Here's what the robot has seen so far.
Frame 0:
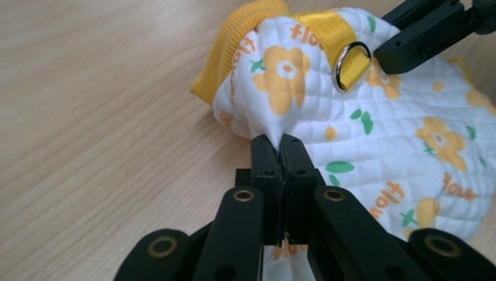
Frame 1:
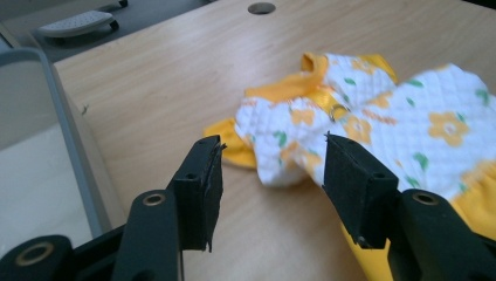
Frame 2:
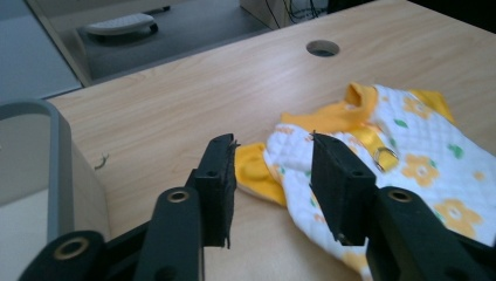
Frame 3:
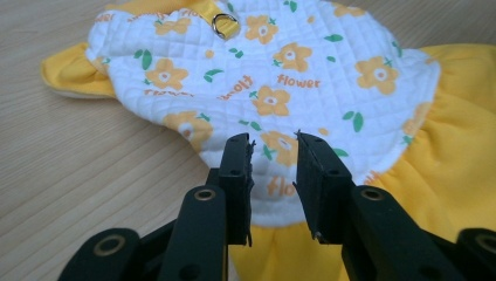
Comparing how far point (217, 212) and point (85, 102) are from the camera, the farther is point (85, 102).
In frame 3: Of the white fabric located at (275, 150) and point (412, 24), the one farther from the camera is point (412, 24).
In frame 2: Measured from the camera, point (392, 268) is 6.1 cm away.
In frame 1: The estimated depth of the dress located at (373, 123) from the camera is 21.0 cm.
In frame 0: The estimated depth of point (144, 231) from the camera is 14.1 cm.
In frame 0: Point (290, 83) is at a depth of 9.5 cm.
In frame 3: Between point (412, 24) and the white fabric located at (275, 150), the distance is 21.5 cm.
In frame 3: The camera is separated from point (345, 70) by 18.2 cm.
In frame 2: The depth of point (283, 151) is 22.3 cm.
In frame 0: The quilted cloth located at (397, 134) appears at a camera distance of 11.2 cm.
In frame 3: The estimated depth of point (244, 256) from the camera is 11.4 cm.
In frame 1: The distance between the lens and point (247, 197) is 22.2 cm.
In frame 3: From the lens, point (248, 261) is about 11.6 cm away.
